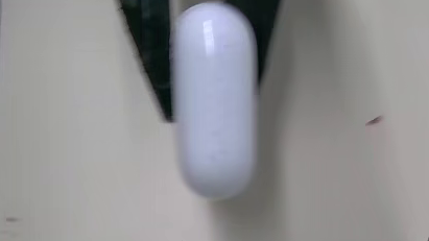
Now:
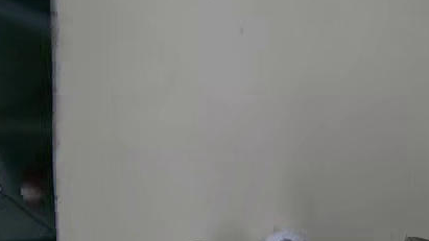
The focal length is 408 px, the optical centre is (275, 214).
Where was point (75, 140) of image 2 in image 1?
out of view
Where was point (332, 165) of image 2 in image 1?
out of view
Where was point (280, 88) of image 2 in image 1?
out of view
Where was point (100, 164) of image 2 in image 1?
out of view
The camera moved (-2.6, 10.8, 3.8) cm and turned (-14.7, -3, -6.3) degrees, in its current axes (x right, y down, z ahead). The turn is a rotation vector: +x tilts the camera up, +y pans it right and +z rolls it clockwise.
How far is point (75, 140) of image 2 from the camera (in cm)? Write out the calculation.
Same point in image 1: out of view, so can't triangulate
Estimated depth: about 13.7 cm
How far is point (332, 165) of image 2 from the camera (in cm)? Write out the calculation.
Same point in image 1: out of view, so can't triangulate
Estimated depth: about 13.8 cm
